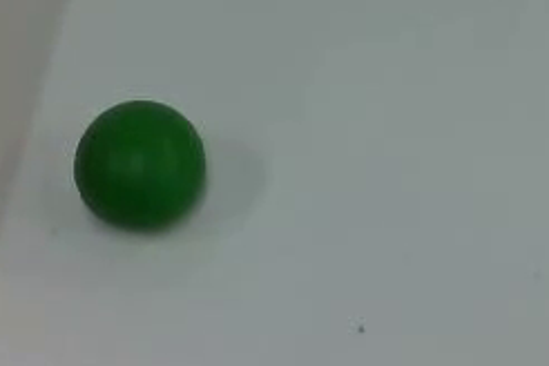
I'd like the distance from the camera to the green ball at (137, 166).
approx. 45.2 centimeters
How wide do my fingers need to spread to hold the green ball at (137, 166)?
approx. 4.4 centimeters
